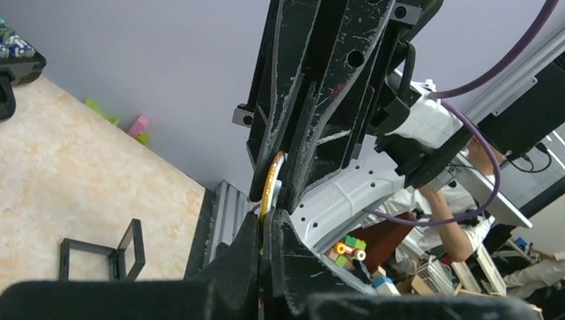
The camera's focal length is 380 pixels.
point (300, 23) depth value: 18.8 centimetres
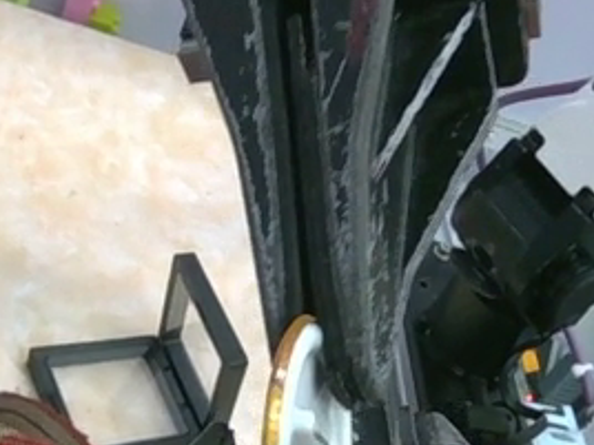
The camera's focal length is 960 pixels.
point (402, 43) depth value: 18.2 centimetres
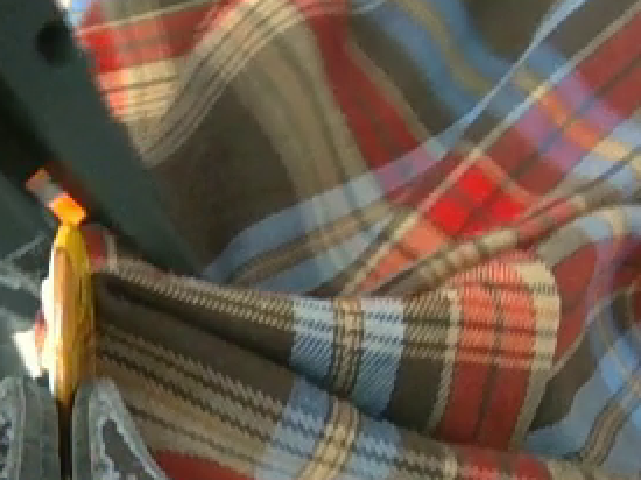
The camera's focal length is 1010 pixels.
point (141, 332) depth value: 17.0 centimetres
